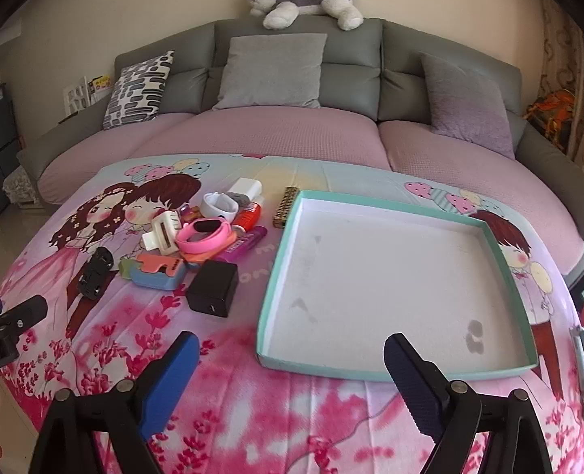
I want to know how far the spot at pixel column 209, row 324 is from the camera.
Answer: Approx. 22.3 cm.
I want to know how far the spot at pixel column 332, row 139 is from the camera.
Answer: Approx. 59.6 cm.
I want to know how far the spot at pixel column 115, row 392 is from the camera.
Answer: Approx. 5.5 cm.
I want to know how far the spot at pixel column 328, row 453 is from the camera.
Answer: Approx. 13.0 cm.
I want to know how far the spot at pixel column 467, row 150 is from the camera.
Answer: Approx. 62.3 cm.
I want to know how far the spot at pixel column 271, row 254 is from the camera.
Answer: Approx. 29.5 cm.
